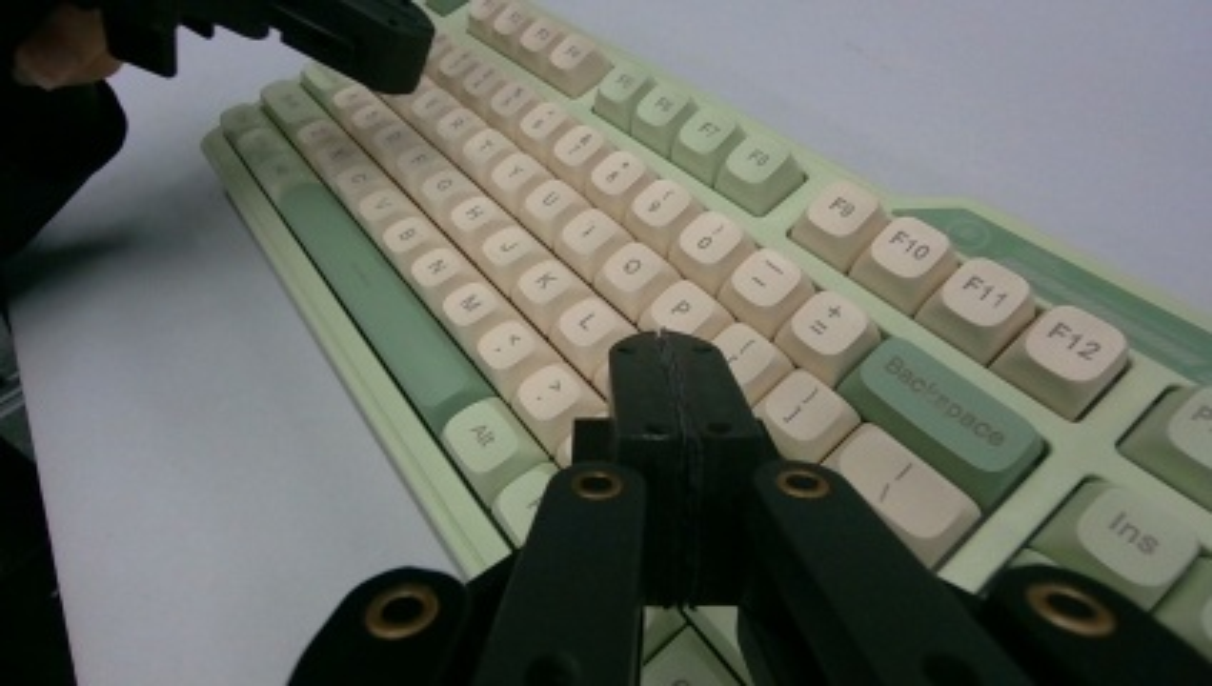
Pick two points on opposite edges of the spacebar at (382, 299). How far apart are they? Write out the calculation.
Actual size ≈ 1.6 cm
Edges: (355, 320), (403, 284)
Apparent size = √((403 − 355)² + (320 − 284)²) = 60 px
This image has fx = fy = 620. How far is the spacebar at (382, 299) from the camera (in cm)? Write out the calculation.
Depth = focal length × actual size / apparent size = 620 × 1.6 / 60 = 16.5 cm
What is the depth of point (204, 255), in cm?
24.4
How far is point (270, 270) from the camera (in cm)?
23.2
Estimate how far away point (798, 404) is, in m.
0.130
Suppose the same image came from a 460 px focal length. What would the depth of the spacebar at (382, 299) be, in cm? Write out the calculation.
Depth = focal length × actual size / apparent size = 460 × 1.6 / 60 = 12.3 cm
